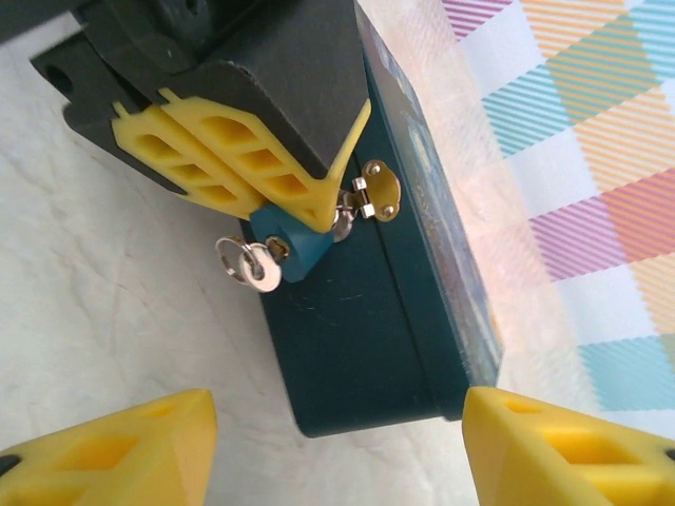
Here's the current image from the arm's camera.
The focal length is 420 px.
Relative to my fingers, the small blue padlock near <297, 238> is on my left.
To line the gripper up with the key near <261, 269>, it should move 2 cm left and 2 cm up.
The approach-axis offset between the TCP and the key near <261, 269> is 3 cm.
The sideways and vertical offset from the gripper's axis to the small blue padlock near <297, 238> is 1 cm left and 2 cm up.
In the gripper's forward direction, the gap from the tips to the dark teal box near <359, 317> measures 6 cm.
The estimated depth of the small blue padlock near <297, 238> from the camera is 12 cm.
